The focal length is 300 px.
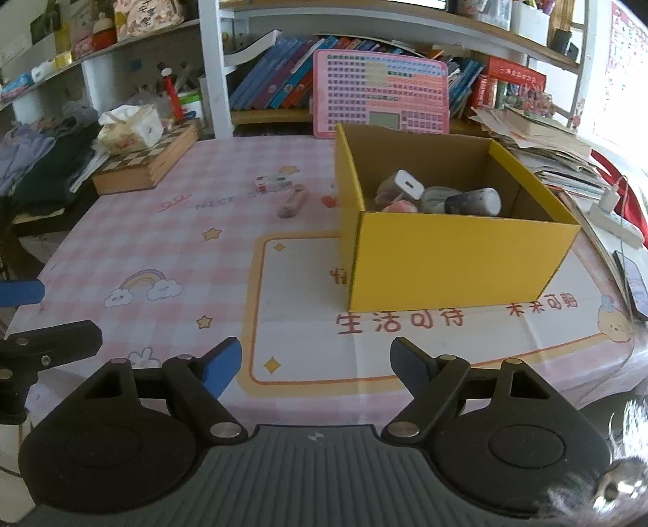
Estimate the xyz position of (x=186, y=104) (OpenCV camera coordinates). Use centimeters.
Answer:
(-32.0, -41.8, 63.4)

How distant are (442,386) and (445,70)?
29.27 inches

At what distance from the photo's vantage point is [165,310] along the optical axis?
0.294 meters

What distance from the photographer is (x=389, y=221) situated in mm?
214

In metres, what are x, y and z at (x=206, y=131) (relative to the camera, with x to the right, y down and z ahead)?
(-0.273, -0.355, 0.689)

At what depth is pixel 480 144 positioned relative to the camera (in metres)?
0.365

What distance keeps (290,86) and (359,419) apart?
70.5 cm

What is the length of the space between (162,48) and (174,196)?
0.675m

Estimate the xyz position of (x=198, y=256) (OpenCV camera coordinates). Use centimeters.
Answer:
(-14.0, -1.7, 35.4)

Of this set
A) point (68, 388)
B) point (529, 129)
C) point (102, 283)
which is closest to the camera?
point (68, 388)

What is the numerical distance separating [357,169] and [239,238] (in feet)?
0.617

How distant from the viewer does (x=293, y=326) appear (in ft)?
0.928

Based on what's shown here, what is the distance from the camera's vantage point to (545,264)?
0.249 metres

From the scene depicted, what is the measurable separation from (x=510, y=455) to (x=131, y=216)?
1.709 feet

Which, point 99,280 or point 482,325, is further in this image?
point 99,280

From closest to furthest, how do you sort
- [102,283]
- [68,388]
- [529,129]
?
[68,388] → [102,283] → [529,129]

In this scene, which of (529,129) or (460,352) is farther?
(529,129)

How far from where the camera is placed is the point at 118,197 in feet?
1.554

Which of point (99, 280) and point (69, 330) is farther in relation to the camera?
point (99, 280)

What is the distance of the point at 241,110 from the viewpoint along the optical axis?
675 mm

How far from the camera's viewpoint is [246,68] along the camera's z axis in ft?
2.025

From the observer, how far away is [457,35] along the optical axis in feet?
1.968

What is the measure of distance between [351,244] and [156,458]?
226 millimetres
